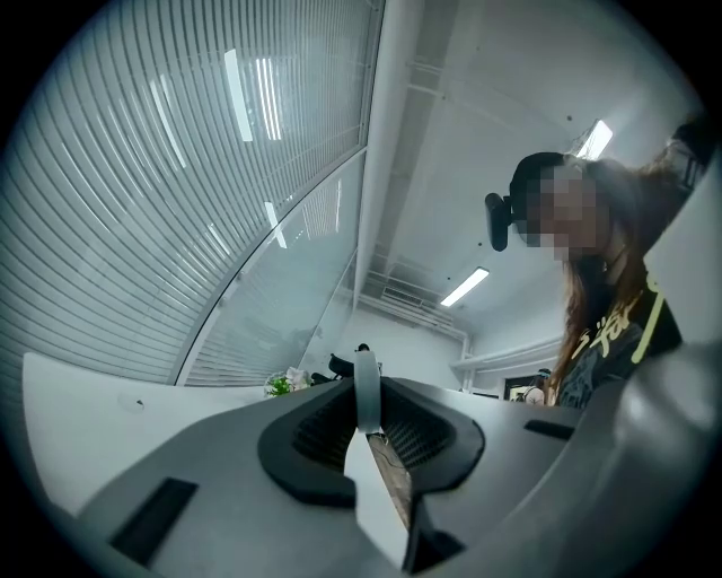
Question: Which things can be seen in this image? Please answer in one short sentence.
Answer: The image shows a person wearing a dark cap, glass panels, ceiling lights, a green plant, a white surface and parts of a gripper.

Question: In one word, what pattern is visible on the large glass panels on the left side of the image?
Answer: Striped

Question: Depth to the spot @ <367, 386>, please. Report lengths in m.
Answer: About 0.10 meters.

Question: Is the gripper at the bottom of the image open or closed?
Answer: The gripper appears to be open, with a gap visible between its jaws.

